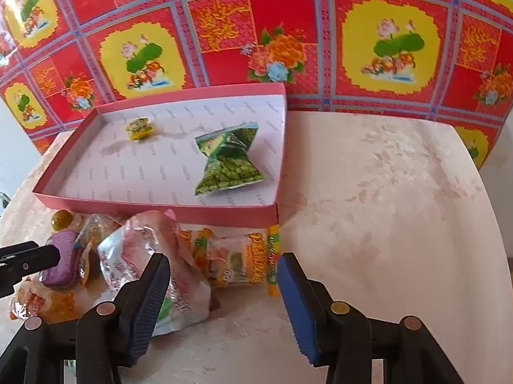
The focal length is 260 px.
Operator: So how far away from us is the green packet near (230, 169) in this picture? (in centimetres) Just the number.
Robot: 20.7
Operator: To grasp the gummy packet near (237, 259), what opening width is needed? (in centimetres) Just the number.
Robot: 3.8
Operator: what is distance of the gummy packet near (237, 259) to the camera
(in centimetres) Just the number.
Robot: 16.1
